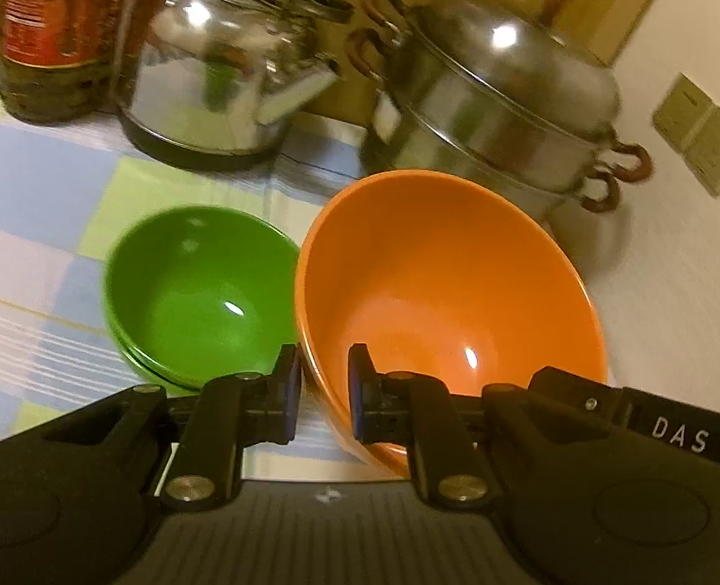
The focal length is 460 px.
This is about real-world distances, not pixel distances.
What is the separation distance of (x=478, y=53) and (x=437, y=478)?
0.43m

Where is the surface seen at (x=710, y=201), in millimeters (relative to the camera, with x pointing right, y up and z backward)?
(445, 98, -454)

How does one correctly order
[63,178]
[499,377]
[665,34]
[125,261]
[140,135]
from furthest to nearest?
1. [665,34]
2. [140,135]
3. [63,178]
4. [125,261]
5. [499,377]

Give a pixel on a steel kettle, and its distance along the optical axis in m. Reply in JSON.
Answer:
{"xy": [226, 66], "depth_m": 0.413}

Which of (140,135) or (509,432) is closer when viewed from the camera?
(509,432)

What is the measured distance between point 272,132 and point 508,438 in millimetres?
489

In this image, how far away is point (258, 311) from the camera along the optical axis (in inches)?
14.52

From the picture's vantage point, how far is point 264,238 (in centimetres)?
35.6

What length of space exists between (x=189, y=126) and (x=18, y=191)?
0.650 ft

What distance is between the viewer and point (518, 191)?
471 mm

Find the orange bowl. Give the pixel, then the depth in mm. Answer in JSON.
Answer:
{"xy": [451, 296], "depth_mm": 243}

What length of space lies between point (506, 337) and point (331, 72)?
0.28m

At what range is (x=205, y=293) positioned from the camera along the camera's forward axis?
14.71 inches

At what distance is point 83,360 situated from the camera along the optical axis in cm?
31.4

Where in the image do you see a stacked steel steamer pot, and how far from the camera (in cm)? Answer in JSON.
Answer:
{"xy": [494, 97], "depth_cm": 40.6}

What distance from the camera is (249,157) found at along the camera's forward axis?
505mm

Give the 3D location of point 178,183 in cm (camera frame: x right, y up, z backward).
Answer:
(-19.7, 11.7, -46.8)

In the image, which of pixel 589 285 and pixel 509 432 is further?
pixel 589 285

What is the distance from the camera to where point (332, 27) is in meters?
0.51

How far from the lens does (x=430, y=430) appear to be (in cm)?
8.5
